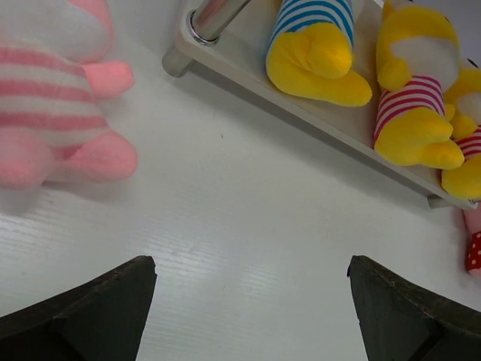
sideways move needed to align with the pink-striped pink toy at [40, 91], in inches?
Should be 5.2 in to the left.

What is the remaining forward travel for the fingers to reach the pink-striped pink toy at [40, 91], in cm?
Close to 11.8 cm.

